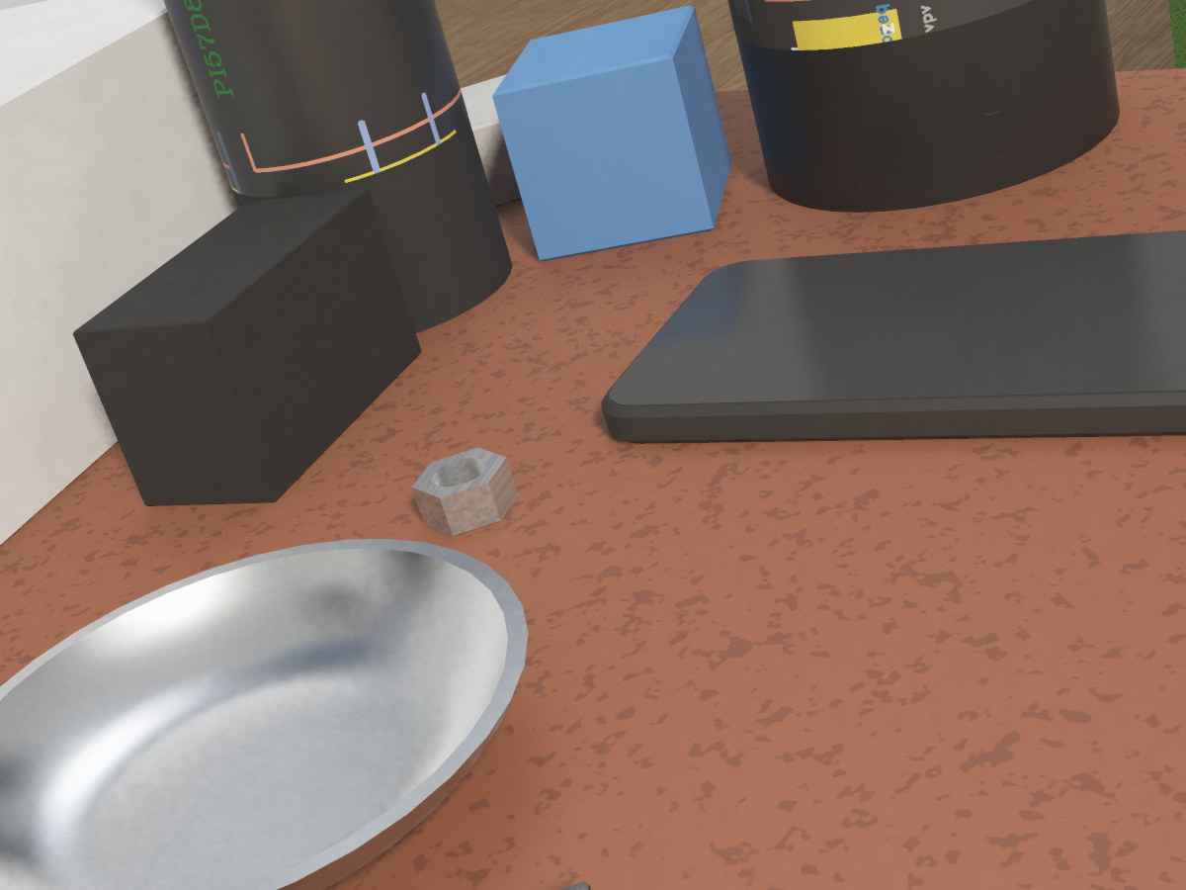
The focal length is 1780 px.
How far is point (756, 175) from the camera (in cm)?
46.2
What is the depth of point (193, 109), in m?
0.442
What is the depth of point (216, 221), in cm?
44.9
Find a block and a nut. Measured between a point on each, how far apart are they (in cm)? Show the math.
Block: at (251, 349), depth: about 35.5 cm
Nut: at (465, 491), depth: about 32.4 cm
Difference across the image: about 5.3 cm
Depth difference = 35.5 - 32.4 = 3.1 cm
Total distance = sqrt(difference across the image^2 + depth difference^2) = sqrt(5.3^2 + 3.1^2) = 6.1 cm
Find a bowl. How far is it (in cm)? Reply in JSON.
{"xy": [256, 721], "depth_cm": 28.1}
